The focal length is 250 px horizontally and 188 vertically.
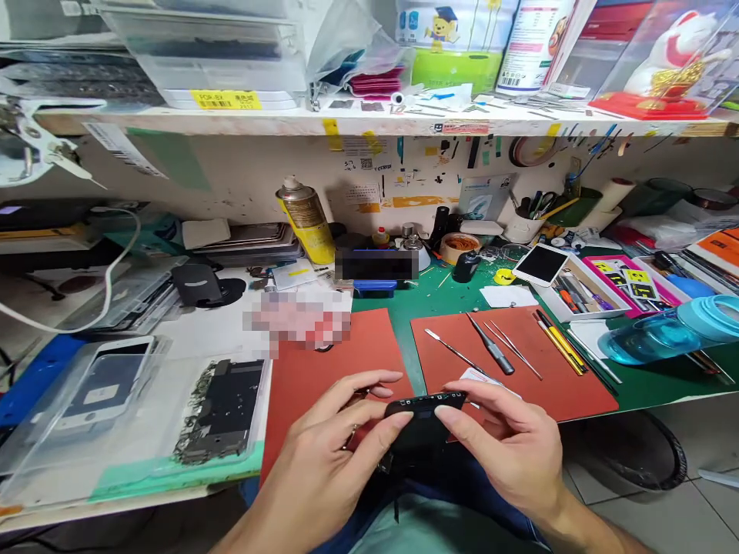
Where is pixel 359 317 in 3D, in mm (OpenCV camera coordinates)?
(-15, 97, 451)

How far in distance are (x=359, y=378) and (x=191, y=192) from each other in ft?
1.822

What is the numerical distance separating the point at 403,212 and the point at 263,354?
45.5 centimetres

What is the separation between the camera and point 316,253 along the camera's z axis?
1.729ft

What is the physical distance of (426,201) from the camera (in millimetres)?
529

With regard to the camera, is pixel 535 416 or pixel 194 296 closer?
pixel 535 416

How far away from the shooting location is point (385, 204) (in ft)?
1.745

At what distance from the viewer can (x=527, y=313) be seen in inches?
15.86

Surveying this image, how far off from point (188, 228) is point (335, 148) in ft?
1.885

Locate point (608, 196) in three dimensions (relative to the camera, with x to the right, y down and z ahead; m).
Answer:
(0.524, -0.236, 0.460)

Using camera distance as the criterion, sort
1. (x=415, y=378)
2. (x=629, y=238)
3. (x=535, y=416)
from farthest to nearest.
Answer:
1. (x=629, y=238)
2. (x=415, y=378)
3. (x=535, y=416)

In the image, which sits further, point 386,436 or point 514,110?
point 514,110

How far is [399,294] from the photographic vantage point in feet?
1.559

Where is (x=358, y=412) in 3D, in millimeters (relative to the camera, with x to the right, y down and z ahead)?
(-7, 139, 193)

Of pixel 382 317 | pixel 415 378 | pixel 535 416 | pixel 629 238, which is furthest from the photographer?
pixel 629 238

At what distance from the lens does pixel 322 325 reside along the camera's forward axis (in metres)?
0.446

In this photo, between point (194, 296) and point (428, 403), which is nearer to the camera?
point (428, 403)

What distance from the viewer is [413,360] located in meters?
0.372

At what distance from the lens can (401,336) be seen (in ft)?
1.334

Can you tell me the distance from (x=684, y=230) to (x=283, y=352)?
86.5 centimetres

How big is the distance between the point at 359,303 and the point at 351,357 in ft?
0.418

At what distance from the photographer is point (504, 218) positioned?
0.567 m

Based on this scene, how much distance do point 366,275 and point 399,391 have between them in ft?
1.204
